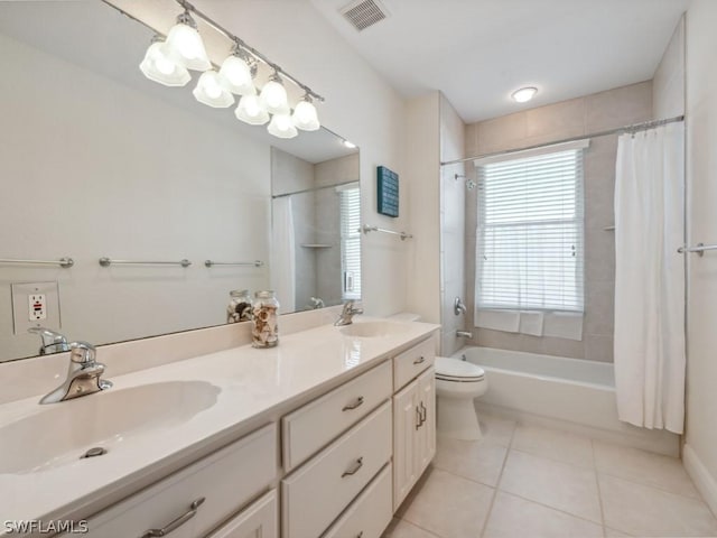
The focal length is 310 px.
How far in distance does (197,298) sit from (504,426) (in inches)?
85.5

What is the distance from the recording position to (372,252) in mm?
2143

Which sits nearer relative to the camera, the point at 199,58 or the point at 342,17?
the point at 199,58

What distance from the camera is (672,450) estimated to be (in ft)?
5.86

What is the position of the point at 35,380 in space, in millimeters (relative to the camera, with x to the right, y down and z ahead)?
(-819, 282, 781)

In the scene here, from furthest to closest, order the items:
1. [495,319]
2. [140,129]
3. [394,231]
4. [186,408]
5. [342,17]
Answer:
[495,319] → [394,231] → [342,17] → [140,129] → [186,408]

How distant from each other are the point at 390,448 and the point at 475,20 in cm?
225

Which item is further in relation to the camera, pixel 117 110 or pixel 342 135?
pixel 342 135

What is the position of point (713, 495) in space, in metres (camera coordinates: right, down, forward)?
(1.59, 1.02, 1.38)

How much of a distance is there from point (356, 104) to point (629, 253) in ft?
6.29

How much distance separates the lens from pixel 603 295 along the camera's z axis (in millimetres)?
2506

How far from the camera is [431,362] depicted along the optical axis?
1.63m

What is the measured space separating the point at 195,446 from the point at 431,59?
2.42 m

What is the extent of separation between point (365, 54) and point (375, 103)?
298mm

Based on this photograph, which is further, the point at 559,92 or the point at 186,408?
the point at 559,92

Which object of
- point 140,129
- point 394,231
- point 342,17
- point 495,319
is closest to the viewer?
point 140,129

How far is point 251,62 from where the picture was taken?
1272 mm

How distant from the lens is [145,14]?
3.34 feet

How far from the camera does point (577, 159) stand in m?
2.56

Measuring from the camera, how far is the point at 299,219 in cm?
162

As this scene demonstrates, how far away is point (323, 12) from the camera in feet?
5.49

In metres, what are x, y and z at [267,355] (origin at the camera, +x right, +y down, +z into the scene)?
(-0.33, 0.32, 1.12)

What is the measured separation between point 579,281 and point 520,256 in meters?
0.49
